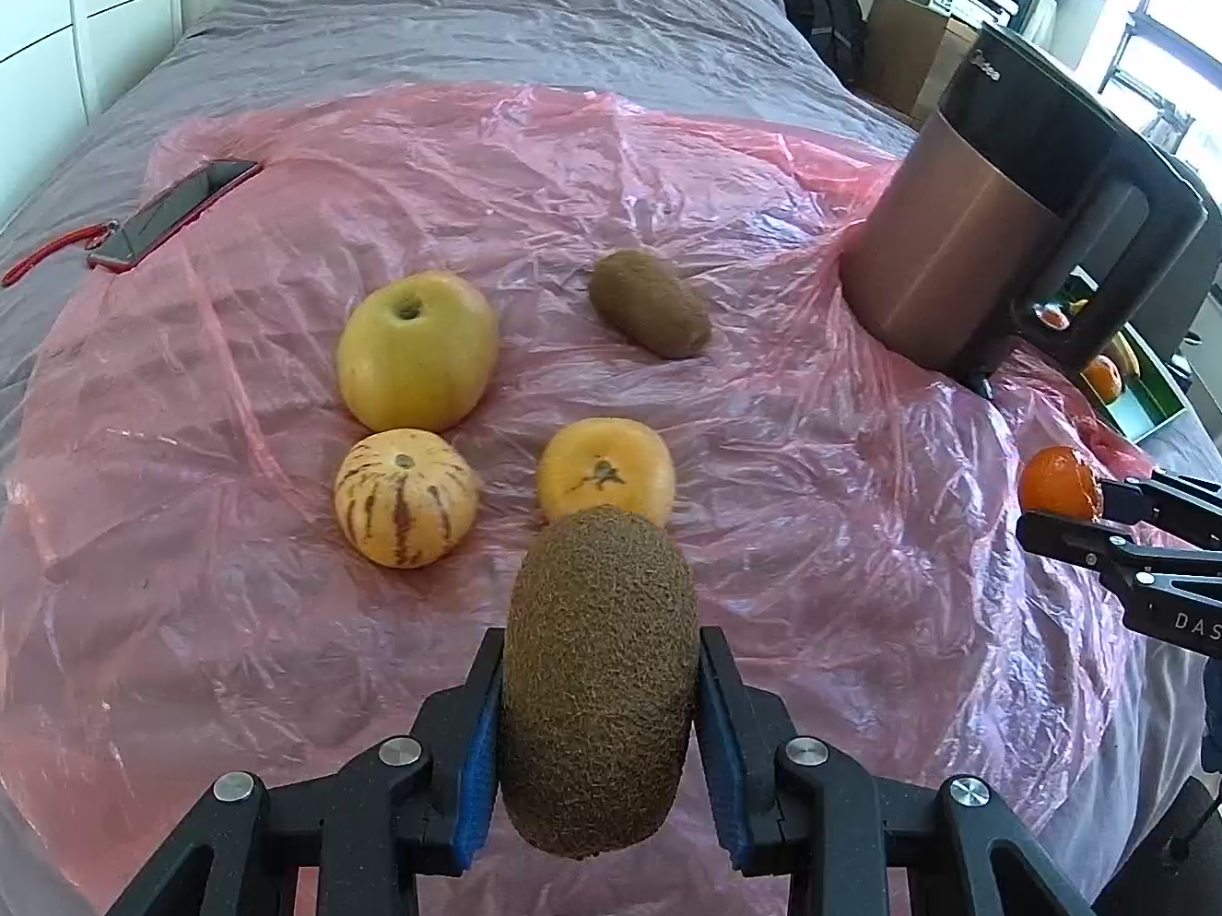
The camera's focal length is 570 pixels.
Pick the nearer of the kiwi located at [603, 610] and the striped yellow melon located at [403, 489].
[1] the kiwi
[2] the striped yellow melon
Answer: 1
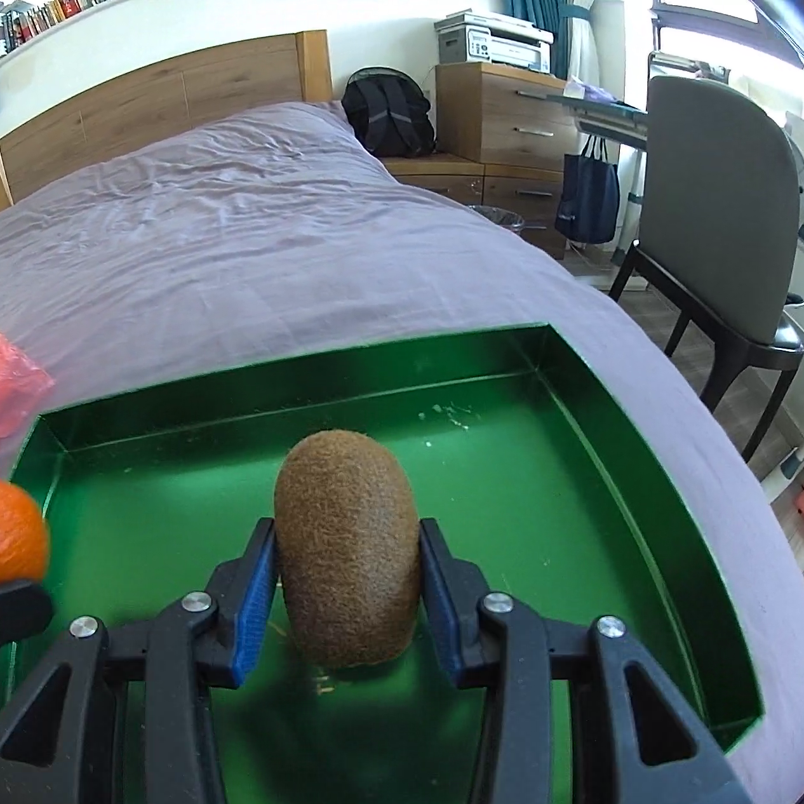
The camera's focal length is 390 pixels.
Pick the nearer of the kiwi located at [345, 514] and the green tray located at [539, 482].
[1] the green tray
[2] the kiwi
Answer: 2
